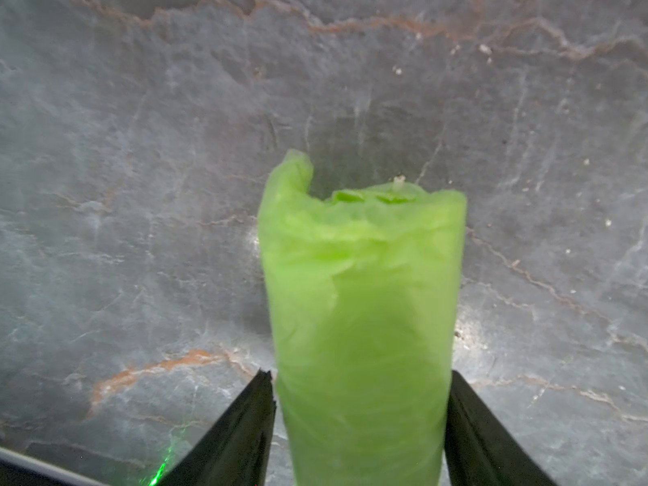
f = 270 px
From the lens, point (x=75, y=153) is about 10 centimeters away.
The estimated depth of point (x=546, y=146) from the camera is 8 centimeters.
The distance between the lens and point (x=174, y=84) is 9 centimeters.
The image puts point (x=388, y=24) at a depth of 7 centimeters.
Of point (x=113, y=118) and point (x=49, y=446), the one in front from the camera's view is point (x=113, y=118).
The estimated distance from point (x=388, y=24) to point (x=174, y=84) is 7 centimeters.
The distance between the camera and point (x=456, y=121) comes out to 8 centimeters.
